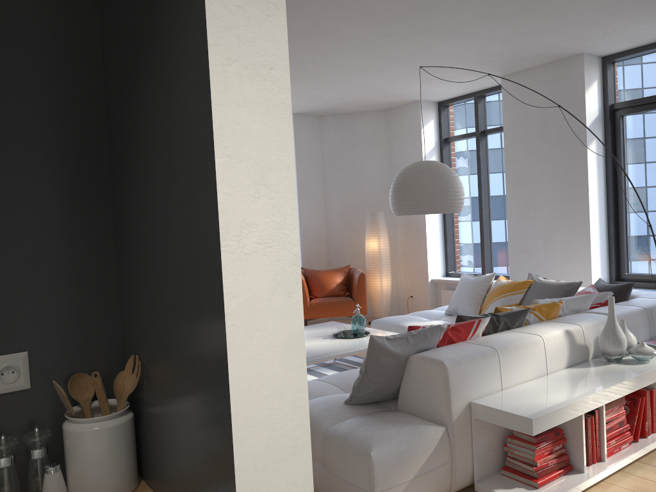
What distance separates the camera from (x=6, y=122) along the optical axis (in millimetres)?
1258

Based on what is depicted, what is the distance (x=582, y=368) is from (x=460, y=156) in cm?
475

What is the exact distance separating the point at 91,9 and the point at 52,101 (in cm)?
25

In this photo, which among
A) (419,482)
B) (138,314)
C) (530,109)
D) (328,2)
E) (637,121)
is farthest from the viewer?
(530,109)

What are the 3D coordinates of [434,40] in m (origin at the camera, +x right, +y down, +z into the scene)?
(0.95, -1.82, 5.04)

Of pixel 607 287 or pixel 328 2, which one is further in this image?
pixel 607 287

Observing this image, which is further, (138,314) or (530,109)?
(530,109)

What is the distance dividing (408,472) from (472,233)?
536 cm

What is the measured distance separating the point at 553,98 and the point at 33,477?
6.01m

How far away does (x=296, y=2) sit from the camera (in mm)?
3994

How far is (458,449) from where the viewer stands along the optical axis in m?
2.83

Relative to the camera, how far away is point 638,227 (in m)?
5.85

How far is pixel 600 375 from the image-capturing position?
10.5 feet

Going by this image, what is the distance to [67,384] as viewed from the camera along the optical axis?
133cm

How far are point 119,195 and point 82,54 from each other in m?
0.35

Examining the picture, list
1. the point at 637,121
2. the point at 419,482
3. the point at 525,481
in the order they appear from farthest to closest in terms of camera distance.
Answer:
the point at 637,121 → the point at 525,481 → the point at 419,482

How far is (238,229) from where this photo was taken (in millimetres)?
926

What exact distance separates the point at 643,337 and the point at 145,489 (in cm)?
371

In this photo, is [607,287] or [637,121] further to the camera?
[637,121]

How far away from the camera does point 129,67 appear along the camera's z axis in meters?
1.22

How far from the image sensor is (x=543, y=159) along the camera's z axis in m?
6.15

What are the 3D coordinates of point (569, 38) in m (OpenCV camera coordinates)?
(2.22, -1.90, 5.21)

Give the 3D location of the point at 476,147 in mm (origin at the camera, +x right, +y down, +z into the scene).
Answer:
(1911, -1270, 7288)
